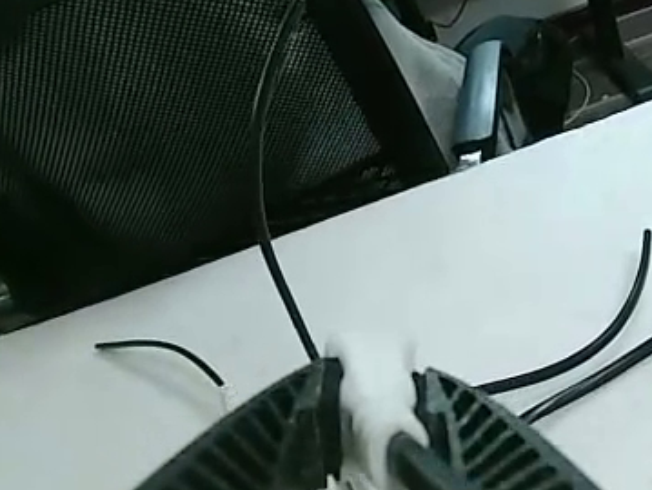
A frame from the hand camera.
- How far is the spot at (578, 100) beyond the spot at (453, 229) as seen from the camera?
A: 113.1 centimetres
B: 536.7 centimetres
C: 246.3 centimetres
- A
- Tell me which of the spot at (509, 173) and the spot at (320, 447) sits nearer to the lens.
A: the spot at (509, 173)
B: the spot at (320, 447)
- B
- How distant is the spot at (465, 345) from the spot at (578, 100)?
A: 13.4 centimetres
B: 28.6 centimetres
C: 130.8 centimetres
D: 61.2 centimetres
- C
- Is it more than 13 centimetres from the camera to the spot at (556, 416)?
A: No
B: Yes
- B
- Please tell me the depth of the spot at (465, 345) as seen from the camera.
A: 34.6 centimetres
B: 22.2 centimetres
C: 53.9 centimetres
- A
